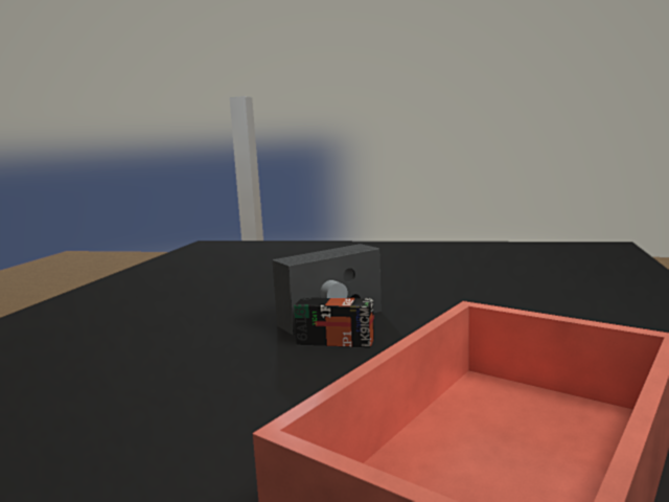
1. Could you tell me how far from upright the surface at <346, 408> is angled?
0 degrees
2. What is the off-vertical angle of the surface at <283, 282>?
0 degrees
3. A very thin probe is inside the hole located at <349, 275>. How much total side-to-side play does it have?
1.6 centimetres
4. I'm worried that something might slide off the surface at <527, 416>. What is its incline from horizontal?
0 degrees
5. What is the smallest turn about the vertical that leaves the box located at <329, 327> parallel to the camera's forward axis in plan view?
76 degrees
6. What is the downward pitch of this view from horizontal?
12 degrees
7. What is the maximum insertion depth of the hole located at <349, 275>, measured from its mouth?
0.4 centimetres
